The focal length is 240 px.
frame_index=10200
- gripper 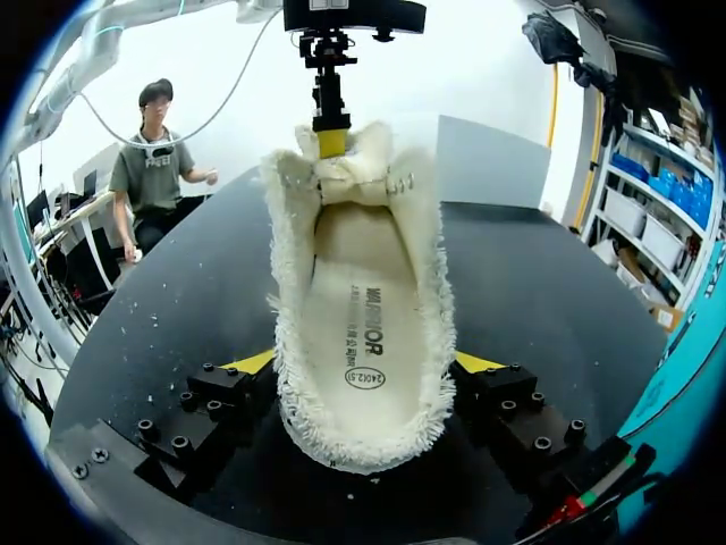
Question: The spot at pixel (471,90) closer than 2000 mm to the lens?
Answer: yes

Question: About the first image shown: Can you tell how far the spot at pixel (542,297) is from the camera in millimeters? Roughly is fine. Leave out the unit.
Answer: 177

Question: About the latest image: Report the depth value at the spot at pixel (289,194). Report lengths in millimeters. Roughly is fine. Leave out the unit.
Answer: 119

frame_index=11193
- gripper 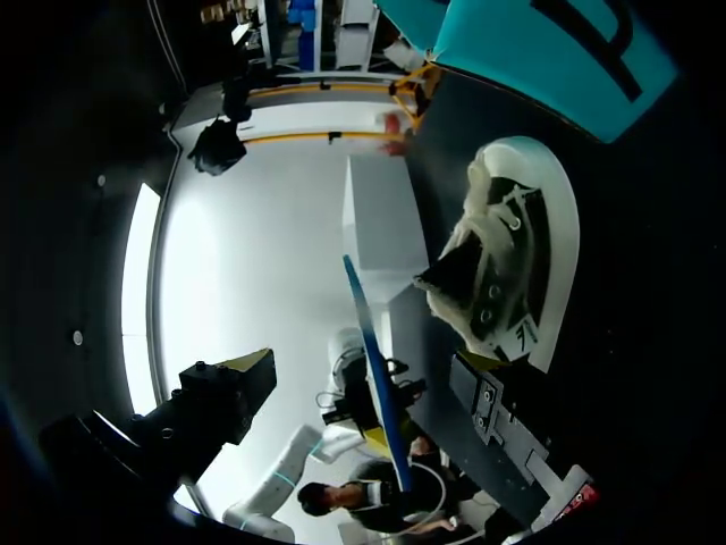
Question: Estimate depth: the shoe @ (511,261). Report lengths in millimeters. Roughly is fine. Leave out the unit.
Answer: 151

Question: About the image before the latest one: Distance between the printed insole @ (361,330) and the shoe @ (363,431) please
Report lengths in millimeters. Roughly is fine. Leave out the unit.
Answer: 53

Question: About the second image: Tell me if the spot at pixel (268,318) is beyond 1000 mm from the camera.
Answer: yes

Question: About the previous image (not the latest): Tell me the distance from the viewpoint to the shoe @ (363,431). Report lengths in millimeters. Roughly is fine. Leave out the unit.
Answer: 77

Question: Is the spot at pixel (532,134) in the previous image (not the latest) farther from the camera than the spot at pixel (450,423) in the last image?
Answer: yes

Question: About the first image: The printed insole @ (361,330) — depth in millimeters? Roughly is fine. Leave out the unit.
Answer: 119

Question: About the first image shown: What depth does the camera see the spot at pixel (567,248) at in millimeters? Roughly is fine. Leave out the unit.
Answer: 270

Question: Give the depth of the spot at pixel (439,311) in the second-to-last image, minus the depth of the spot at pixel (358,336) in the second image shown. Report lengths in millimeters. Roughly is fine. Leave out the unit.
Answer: -350

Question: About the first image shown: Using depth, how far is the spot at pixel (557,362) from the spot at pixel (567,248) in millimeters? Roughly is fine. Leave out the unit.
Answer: 253

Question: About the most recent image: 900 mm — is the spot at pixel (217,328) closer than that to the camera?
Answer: no

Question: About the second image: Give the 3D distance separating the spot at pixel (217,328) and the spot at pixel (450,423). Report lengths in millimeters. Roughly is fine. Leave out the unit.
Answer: 1735

